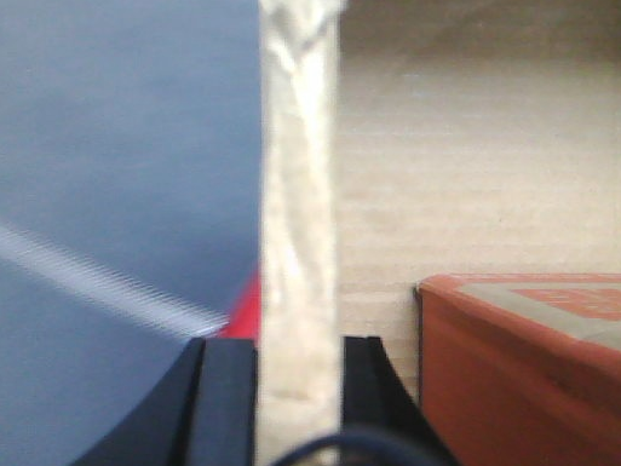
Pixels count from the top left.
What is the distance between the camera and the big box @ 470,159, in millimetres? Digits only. 265
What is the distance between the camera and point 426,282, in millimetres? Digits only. 234
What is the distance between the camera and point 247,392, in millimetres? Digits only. 92
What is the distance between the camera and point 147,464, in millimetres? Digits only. 69
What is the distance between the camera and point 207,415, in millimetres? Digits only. 87
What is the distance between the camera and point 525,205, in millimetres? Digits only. 270
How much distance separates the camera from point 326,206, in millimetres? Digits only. 85
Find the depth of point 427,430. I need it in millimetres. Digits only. 87
